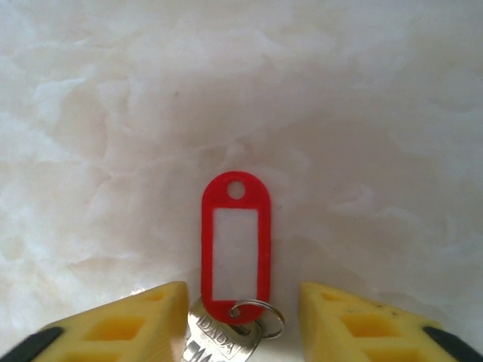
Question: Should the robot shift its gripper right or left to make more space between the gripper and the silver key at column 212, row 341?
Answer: right

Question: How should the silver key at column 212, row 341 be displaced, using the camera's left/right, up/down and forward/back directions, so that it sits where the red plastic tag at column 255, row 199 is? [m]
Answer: right 0.014 metres / up 0.049 metres / back 0.008 metres

